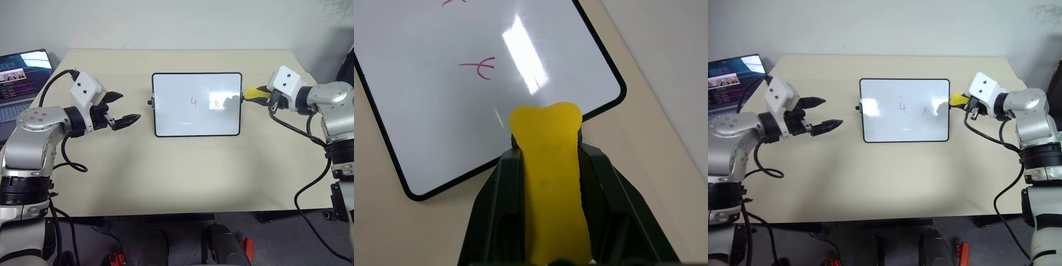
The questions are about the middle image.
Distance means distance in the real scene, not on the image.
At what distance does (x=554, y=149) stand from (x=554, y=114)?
0.018m

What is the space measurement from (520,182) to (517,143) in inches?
0.99

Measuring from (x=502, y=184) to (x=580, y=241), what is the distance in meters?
0.035

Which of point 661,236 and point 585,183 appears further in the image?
point 585,183

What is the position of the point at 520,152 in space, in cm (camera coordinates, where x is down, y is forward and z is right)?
(0.8, 8.9, -0.3)

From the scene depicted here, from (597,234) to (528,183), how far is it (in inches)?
1.19

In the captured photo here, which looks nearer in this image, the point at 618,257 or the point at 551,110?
the point at 618,257

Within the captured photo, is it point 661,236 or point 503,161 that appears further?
point 503,161

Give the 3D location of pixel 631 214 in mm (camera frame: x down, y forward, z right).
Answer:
(23, 60, 29)

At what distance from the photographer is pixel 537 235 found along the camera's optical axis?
0.078 meters

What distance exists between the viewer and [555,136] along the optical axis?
9.3cm

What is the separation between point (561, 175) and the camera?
84 mm

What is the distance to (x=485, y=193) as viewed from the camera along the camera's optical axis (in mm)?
67

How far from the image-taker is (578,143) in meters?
0.095

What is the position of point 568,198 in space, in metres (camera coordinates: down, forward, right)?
(0.024, 0.081, 0.015)

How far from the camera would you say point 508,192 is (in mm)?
66

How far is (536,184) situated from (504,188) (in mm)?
20

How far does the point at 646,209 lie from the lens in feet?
0.205

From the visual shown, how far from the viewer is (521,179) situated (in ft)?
0.243

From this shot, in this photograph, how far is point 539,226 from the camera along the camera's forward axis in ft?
0.259
